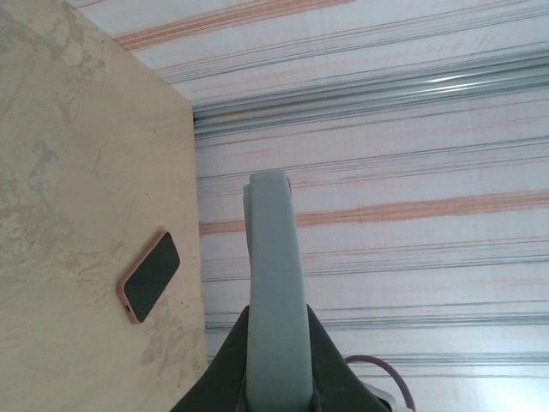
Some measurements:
- If I'm looking through this camera, how far away is the point at [497, 104]?
- 0.666 m.
- How far does the point at [33, 129] sit from the point at [174, 39]?
- Around 0.254 m.
- Can you tell me which is farther away, the point at [33, 129] or the point at [427, 263]?
- That would be the point at [427, 263].
- Roughly how far is the point at [502, 390] from the point at [490, 371] in the actual scene?
- Estimated: 0.038 m.
- How far away does the point at [127, 234] sit from the point where this was shot?
- That's 0.473 m.
- Who is nearer to the camera, the point at [502, 390] or the point at [174, 39]?
- The point at [174, 39] is nearer.
- If I'm looking through this camera, how far away is the point at [490, 371]?
- The point at [490, 371] sits about 0.638 m away.
- What's the spatial distance between the point at [127, 234] and the point at [497, 104]?
- Roughly 0.730 m in a straight line.
